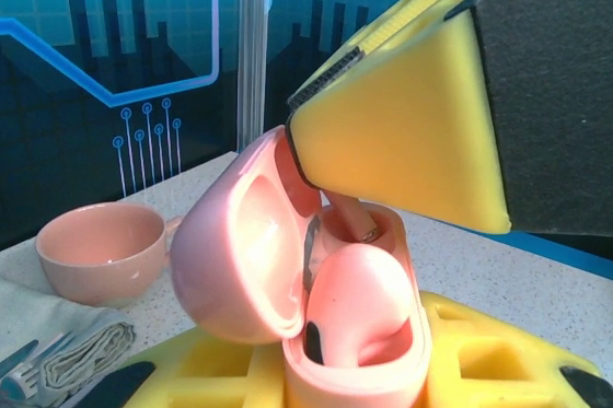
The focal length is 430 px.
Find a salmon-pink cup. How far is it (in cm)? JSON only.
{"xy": [102, 251], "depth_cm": 47.7}
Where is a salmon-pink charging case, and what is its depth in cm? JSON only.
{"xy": [238, 245], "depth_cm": 5.0}
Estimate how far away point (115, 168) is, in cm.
62.5
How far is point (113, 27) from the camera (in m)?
0.565
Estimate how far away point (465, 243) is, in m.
0.632
